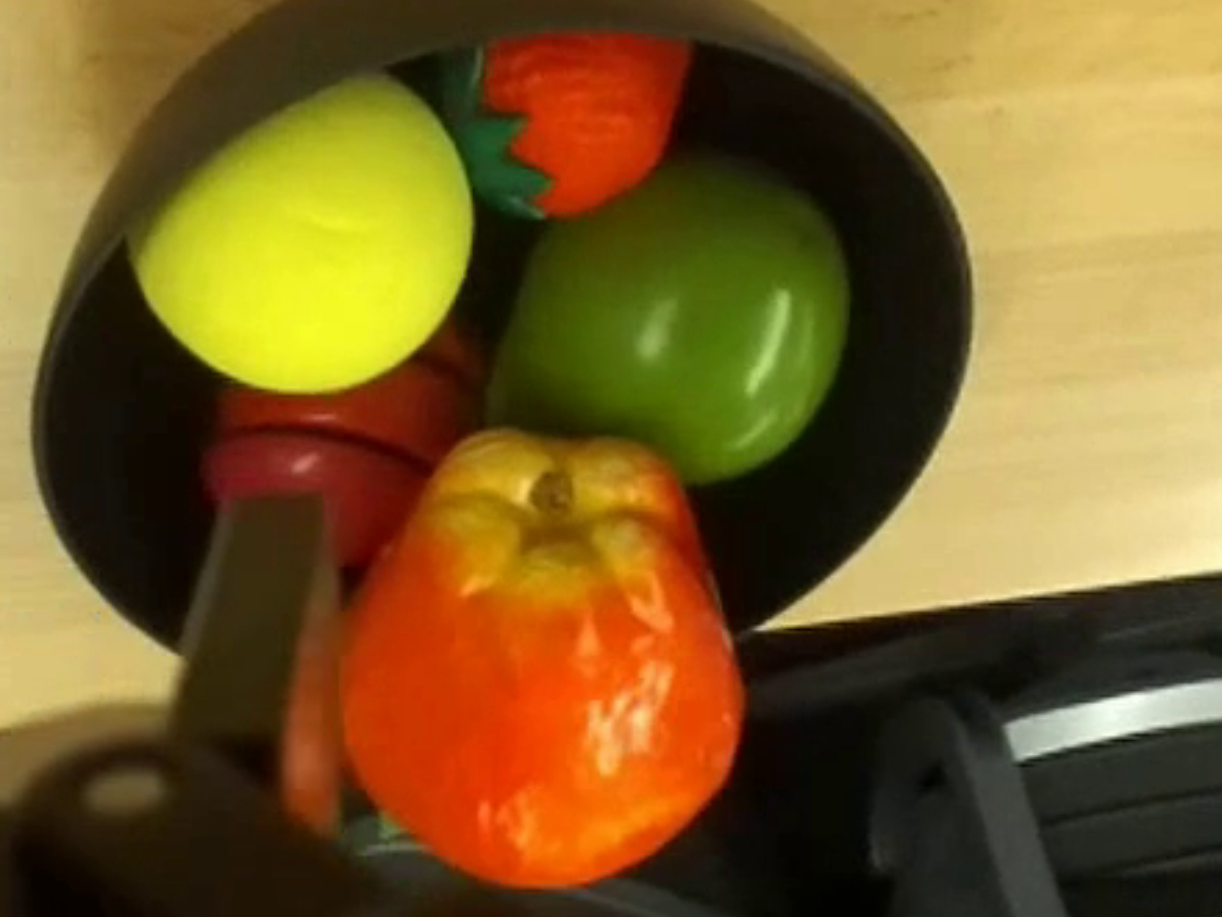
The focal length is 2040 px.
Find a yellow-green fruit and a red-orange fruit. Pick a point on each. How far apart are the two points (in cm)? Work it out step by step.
Yellow-green fruit: at (309, 234), depth ≈ 34.0 cm
Red-orange fruit: at (540, 698), depth ≈ 35.1 cm
Offset in the image plane ≈ 8.7 cm
Depth offset = 35.1 - 34.0 = 1.1 cm
Total distance = √(offset in the image plane² + depth offset²) = √(8.7² + 1.1²) = 8.8 cm
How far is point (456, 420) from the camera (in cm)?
40.2
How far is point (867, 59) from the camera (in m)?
0.408
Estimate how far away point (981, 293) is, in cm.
46.2
